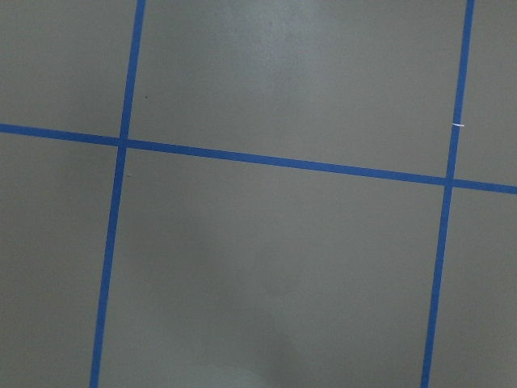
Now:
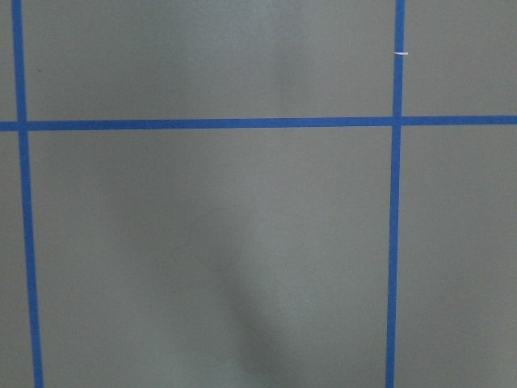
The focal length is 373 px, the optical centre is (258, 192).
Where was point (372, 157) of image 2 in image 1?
[425, 210]
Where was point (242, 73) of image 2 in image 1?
[323, 124]
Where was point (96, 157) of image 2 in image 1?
[184, 179]
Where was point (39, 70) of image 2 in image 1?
[147, 96]
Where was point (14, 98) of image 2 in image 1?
[120, 117]
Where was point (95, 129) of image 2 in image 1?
[188, 154]
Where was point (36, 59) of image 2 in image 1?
[147, 86]
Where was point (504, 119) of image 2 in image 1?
out of view
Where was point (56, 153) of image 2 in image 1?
[148, 170]
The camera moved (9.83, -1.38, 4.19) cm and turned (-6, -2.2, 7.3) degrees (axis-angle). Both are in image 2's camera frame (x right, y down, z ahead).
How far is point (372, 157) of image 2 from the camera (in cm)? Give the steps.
Same point in image 1: (425, 210)
Lens distortion: small
Without the rotation = (425, 210) rotated by (6, 2.2, -7.3) degrees = (442, 148)
Shift in x = 442 - 372 = 70 px
Pixels from centre = 442 - 258 = 184 px
Depth = (focal length · move right - pixels from centre · move ahead) / shift = (373 · 9.83 - 184 · 4.19) / 70 = (3666.59 - 770.96) / 70 = 2895.63 / 70 = 41.4 cm
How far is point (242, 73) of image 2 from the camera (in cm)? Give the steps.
Same point in image 1: (323, 124)
Lens distortion: small
Without the rotation = (323, 124) rotated by (6, 2.2, -7.3) degrees = (328, 73)
Shift in x = 328 - 242 = 86 px
Pixels from centre = 328 - 258 = 70 px
Depth = (focal length · move right - pixels from centre · move ahead) / shift = (373 · 9.83 - 70 · 4.19) / 86 = (3666.59 - 293.3) / 86 = 3373.29 / 86 = 39.2 cm
